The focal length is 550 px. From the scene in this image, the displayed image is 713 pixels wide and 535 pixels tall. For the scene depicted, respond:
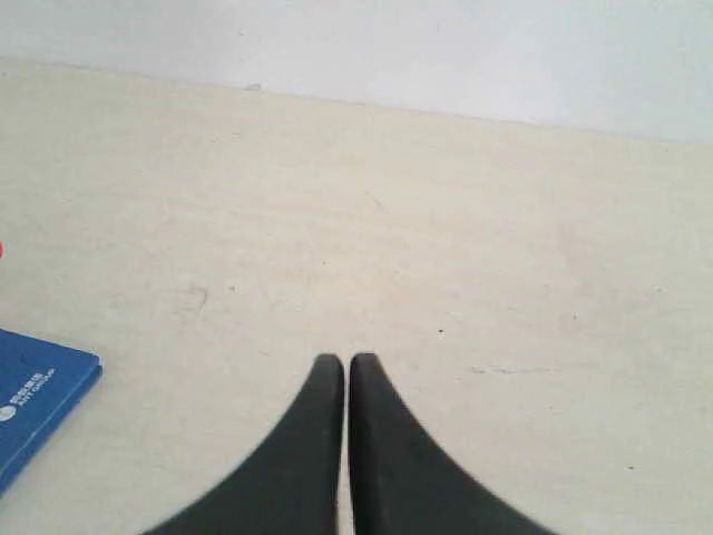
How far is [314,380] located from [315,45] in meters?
0.602

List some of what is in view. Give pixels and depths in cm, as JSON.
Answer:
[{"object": "blue binder", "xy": [33, 395], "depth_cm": 29.3}]

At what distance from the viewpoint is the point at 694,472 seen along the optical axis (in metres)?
0.294

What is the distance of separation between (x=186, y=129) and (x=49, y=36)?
27.4cm

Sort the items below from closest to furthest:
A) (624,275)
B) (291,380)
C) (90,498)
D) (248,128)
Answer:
(90,498) < (291,380) < (624,275) < (248,128)

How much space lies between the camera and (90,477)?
0.892 feet

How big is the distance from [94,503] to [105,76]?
0.585m

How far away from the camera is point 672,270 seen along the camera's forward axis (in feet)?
1.442

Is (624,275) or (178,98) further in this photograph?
(178,98)

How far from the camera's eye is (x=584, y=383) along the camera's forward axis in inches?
13.34

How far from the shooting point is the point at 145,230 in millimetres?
441

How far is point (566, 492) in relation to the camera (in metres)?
0.281

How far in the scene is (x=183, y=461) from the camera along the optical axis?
281 millimetres

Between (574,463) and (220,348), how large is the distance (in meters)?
0.213

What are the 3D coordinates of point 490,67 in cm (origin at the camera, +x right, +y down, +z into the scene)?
(15.3, -19.8, 62.3)

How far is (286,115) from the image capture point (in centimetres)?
64.2

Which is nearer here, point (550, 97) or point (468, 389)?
point (468, 389)

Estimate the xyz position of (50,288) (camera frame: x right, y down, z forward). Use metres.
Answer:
(-0.208, 0.031, 0.379)
